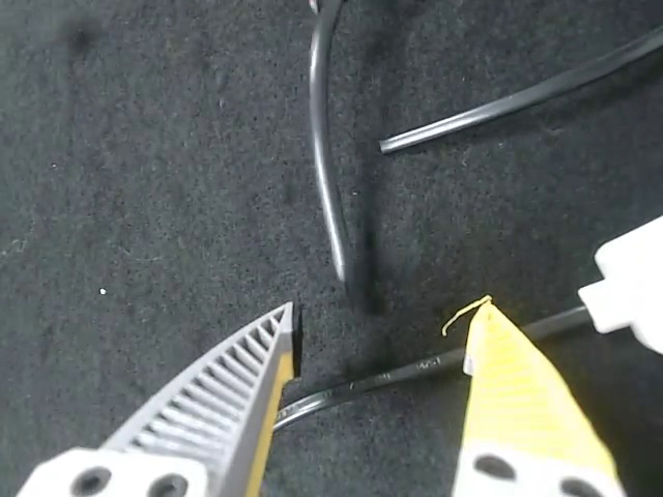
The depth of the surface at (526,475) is 0.071 meters.
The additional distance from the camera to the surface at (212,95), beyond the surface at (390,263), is 0.029 meters.
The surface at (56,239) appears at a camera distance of 0.191 meters.
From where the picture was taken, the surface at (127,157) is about 0.183 meters away.
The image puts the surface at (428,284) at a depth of 0.139 meters.
